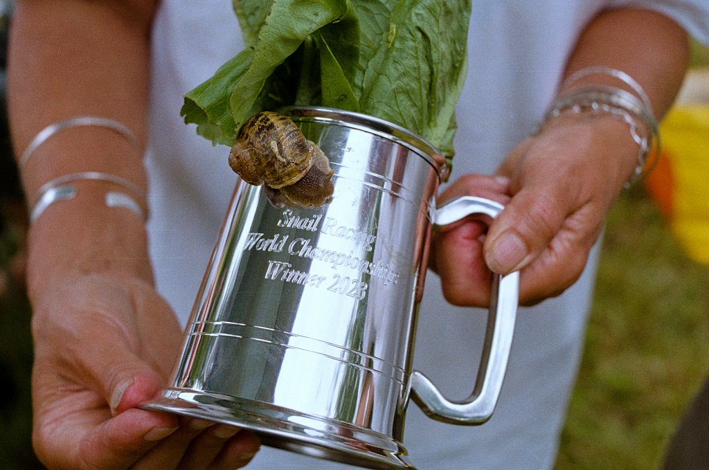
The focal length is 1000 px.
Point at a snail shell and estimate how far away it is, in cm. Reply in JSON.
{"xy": [282, 162], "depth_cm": 33.0}
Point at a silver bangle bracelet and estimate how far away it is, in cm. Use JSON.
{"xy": [74, 124], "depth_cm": 47.4}
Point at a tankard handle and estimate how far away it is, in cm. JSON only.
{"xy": [492, 336], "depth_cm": 36.4}
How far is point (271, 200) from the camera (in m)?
0.339
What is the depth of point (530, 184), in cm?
39.8
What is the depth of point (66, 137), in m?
0.472
